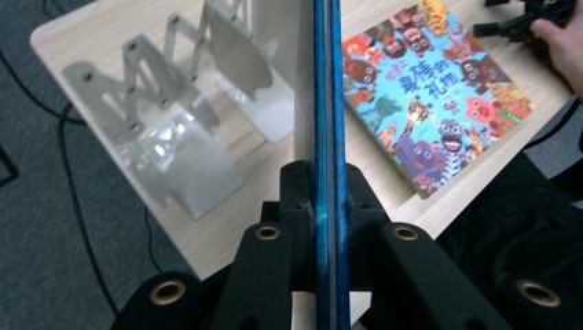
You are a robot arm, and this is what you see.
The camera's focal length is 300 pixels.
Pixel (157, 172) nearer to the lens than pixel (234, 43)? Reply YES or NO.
NO
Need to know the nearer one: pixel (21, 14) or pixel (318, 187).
pixel (318, 187)
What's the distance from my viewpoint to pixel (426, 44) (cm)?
48.0 centimetres
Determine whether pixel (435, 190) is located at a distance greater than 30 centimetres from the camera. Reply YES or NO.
YES
